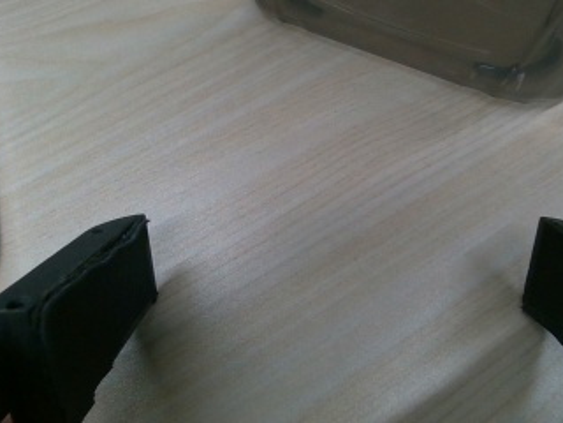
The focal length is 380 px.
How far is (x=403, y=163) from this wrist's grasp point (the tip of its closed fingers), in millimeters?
31

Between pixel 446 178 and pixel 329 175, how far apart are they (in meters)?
0.035

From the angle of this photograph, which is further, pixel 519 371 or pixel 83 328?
pixel 519 371

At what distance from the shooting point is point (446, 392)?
0.088 metres

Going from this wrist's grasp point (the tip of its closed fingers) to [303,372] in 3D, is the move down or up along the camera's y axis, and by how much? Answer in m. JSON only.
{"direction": "down", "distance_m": 0.032}

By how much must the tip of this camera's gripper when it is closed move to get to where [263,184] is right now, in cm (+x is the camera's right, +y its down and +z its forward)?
(-2.2, -1.6, 0.2)

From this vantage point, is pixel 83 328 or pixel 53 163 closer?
pixel 83 328

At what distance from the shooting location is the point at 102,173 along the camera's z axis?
120 millimetres

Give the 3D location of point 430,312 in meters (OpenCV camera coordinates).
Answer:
(0.038, 0.026, 0.096)

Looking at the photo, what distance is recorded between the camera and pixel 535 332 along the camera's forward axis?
0.092 m

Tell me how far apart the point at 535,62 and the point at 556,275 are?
0.091 m

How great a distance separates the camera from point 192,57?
5.45 inches

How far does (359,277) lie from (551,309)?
0.143 ft

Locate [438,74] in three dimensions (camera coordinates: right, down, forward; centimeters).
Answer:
(5.5, -4.7, 12.9)

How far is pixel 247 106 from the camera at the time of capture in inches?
5.03

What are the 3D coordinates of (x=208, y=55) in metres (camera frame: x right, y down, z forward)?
(-0.026, -0.056, 0.139)

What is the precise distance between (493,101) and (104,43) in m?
0.140

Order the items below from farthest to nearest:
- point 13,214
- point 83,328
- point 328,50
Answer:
point 328,50, point 13,214, point 83,328

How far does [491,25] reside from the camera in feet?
0.438

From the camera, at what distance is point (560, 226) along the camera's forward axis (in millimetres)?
75

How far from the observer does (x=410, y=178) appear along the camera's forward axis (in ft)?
0.370

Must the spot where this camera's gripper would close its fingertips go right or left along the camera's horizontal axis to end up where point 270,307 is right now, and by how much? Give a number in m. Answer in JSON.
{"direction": "left", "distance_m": 0.019}

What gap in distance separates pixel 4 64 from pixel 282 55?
10.0cm

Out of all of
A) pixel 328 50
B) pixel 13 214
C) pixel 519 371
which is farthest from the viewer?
pixel 328 50

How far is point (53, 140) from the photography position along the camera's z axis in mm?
126

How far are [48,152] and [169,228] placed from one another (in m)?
0.050

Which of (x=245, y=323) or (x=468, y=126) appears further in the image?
(x=468, y=126)
